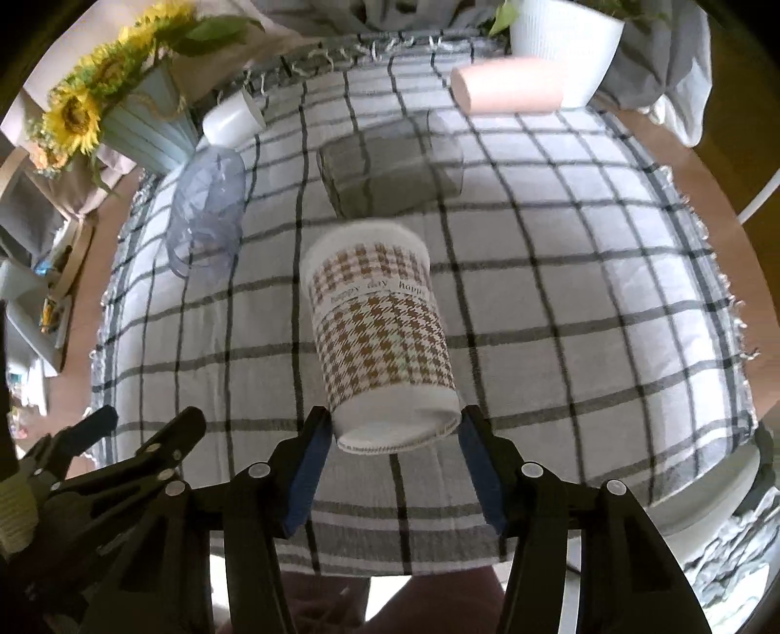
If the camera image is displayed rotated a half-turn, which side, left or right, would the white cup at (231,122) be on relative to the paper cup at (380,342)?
right

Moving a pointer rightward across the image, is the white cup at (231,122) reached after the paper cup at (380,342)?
no

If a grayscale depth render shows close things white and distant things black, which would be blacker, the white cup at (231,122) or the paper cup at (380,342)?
the white cup

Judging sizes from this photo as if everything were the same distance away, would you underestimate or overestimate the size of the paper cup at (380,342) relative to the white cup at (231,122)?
overestimate

